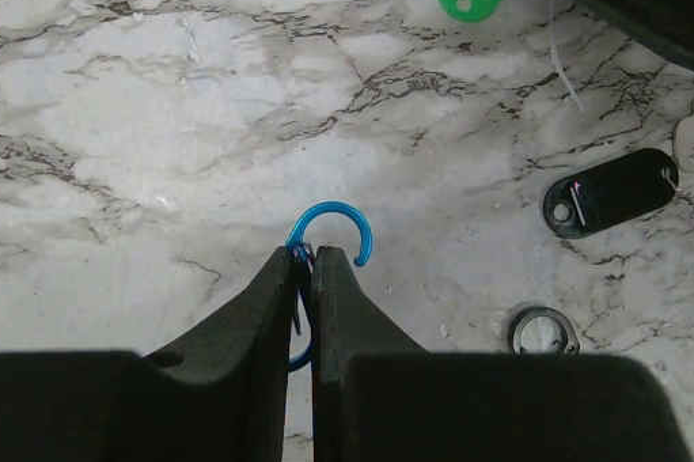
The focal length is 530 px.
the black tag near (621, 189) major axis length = 5.0 centimeters.
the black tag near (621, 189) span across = 2.1 centimeters.
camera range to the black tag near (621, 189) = 18.4 centimeters.
